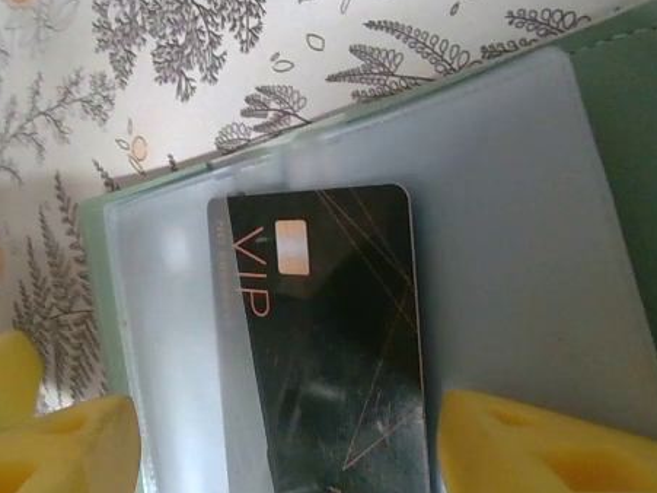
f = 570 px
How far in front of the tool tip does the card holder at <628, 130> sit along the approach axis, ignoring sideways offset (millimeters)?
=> 7 millimeters
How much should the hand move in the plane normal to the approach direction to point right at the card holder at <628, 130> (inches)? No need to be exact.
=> right by 2 inches, up by 2 inches
